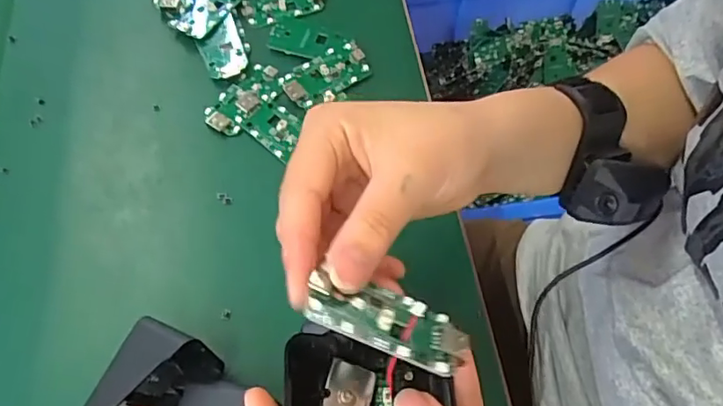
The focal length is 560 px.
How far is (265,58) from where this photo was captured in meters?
0.40

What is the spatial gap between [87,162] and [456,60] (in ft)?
2.13

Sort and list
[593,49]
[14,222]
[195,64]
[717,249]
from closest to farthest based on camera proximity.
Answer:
1. [717,249]
2. [14,222]
3. [195,64]
4. [593,49]

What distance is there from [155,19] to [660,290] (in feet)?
1.26

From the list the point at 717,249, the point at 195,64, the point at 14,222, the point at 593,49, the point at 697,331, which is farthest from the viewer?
the point at 593,49

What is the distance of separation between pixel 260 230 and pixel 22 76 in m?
0.21

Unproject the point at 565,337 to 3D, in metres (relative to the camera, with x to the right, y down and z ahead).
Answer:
(0.140, 0.093, 0.384)

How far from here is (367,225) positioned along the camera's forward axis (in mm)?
209

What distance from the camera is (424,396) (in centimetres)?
20.8

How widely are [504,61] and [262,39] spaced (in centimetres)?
52.9

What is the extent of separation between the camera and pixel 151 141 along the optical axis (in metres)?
0.37

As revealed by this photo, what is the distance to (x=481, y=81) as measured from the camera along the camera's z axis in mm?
836

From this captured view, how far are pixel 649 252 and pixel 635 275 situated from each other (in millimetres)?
21

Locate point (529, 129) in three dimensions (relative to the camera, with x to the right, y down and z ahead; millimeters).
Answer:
(85, -37, 282)

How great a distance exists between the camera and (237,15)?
42.1 centimetres

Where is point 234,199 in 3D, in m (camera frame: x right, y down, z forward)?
(-0.080, -0.002, 0.351)

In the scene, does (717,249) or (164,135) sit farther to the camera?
(164,135)

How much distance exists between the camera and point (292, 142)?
1.218 ft

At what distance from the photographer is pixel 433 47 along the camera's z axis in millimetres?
901

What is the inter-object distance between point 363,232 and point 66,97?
11.03 inches

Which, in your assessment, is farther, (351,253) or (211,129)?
(211,129)

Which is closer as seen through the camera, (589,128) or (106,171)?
(589,128)

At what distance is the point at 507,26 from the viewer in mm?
877
